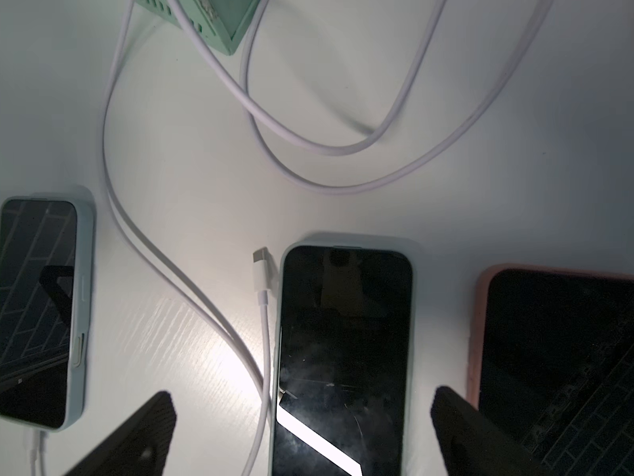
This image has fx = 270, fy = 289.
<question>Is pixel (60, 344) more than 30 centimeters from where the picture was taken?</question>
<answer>no</answer>
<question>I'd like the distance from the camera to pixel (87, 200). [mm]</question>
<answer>Estimated at 180 millimeters.</answer>
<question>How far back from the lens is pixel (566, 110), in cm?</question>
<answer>I'd estimate 15 centimeters.</answer>
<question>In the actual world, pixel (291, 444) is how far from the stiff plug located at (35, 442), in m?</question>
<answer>Roughly 0.19 meters.</answer>
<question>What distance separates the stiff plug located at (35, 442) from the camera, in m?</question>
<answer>The depth is 0.17 meters.</answer>
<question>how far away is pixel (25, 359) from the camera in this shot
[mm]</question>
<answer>The depth is 170 millimeters.</answer>
